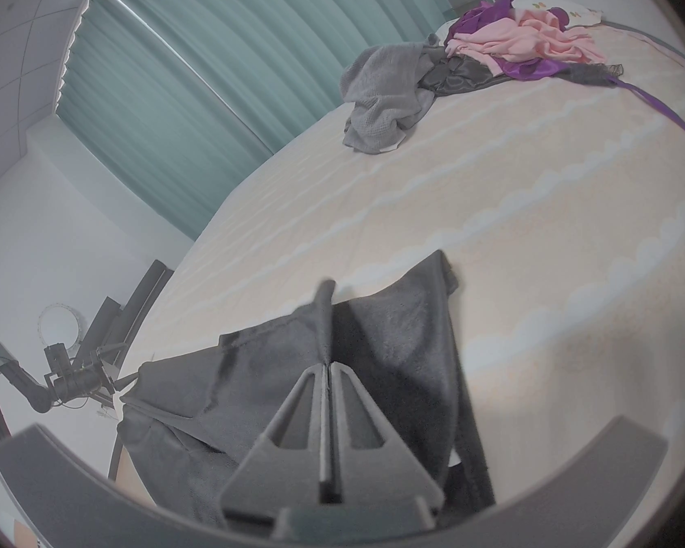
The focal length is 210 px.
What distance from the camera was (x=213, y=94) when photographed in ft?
3.493

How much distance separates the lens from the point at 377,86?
22.4cm

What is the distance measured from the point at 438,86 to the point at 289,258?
1.224 feet

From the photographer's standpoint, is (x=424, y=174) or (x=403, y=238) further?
(x=424, y=174)

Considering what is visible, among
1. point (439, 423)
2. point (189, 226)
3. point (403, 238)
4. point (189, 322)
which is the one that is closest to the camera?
point (439, 423)

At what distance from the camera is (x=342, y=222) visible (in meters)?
0.217

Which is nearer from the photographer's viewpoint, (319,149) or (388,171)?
(388,171)

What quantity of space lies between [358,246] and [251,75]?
1.662m

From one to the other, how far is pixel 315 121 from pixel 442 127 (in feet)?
4.647

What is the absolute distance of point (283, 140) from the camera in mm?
1378

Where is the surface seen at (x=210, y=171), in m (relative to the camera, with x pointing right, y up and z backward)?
(-1.198, 0.935, -1.577)

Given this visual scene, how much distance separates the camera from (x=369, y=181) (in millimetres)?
234

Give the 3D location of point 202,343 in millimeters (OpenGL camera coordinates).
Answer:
(-189, -99, -246)

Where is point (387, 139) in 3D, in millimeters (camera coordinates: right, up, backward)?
(60, 170, -239)

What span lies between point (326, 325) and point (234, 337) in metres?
0.118

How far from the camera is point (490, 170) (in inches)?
5.48

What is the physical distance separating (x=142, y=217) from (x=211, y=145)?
1.265m

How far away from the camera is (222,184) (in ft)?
5.529

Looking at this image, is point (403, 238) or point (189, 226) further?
point (189, 226)

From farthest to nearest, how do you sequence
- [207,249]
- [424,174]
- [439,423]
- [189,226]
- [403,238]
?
[189,226]
[207,249]
[424,174]
[403,238]
[439,423]

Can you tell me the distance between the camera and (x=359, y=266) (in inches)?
6.52

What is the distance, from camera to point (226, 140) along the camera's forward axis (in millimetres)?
1366

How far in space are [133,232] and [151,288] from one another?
659 mm
